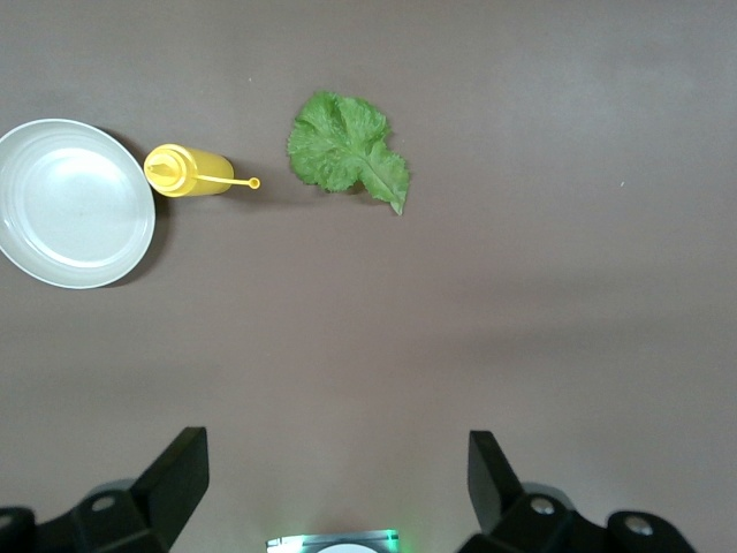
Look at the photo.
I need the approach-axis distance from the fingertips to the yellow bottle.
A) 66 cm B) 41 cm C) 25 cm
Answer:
C
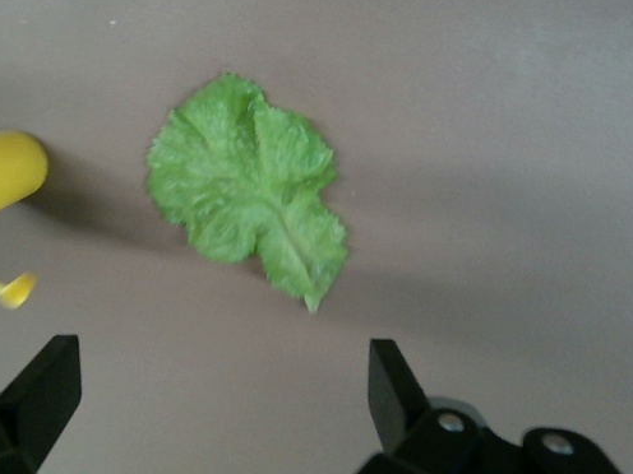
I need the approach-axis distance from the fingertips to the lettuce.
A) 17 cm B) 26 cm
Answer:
A
